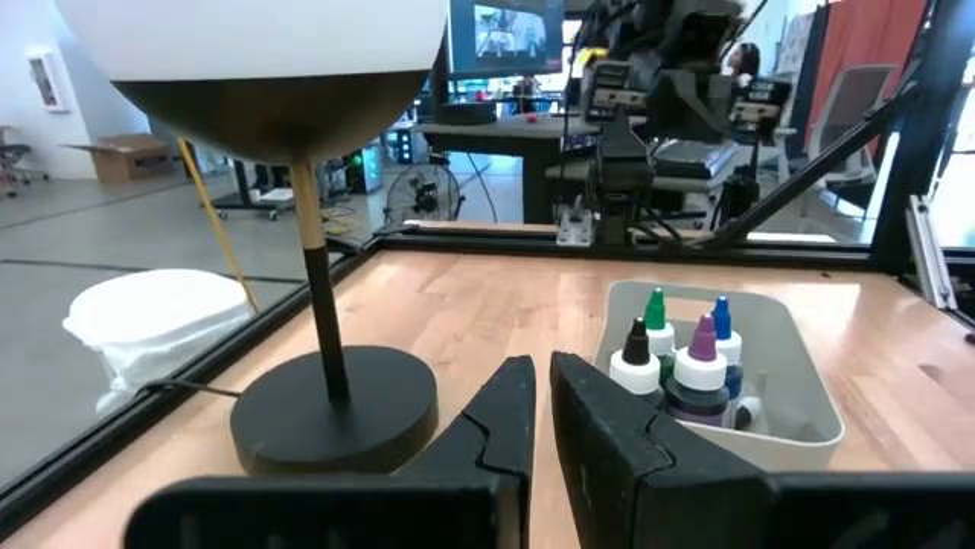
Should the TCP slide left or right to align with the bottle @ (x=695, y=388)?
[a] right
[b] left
[a] right
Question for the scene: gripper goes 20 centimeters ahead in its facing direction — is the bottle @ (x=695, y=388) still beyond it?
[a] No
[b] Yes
[a] No
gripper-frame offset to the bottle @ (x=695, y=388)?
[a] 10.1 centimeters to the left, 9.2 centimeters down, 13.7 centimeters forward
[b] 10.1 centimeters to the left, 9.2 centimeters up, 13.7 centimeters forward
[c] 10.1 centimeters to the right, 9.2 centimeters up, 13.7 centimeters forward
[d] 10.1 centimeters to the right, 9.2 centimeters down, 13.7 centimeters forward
[d] 10.1 centimeters to the right, 9.2 centimeters down, 13.7 centimeters forward
